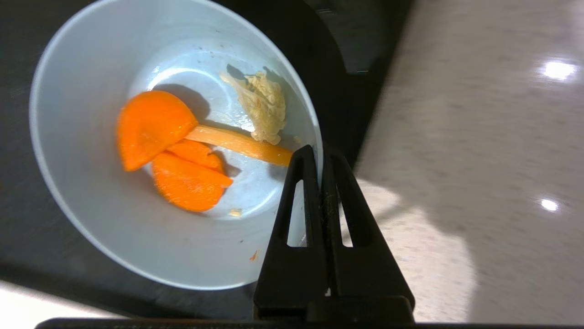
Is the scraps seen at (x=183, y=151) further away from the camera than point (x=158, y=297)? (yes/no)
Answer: no
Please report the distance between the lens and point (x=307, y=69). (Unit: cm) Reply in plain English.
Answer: Point (x=307, y=69) is at a depth of 15.1 cm.
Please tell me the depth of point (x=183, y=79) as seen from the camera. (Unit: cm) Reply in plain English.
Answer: Along the camera's viewing axis, point (x=183, y=79) is 15.0 cm out.
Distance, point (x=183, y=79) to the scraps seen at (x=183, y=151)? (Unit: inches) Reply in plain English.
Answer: In the real scene, point (x=183, y=79) and the scraps seen at (x=183, y=151) are separated by 1.5 in, point to point.
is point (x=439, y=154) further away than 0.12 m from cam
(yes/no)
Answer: yes
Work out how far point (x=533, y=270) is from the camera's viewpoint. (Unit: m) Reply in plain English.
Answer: The range from the camera to point (x=533, y=270) is 0.181 m.
